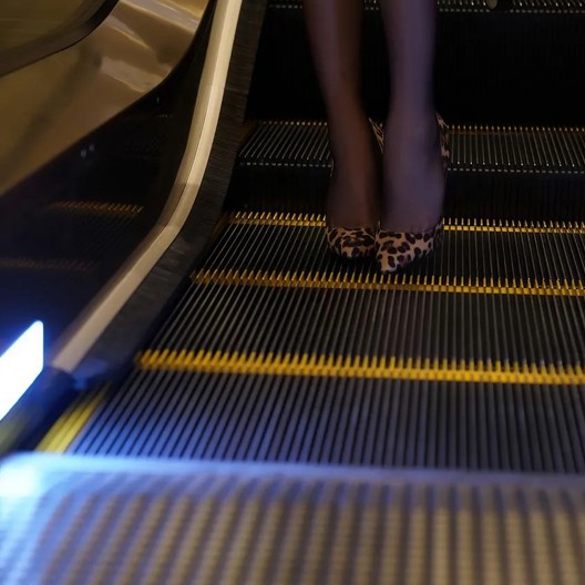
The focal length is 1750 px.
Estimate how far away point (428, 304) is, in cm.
198.0
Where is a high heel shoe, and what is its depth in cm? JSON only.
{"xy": [418, 238], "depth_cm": 207.5}
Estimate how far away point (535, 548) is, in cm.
142.1
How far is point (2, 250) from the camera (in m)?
1.603
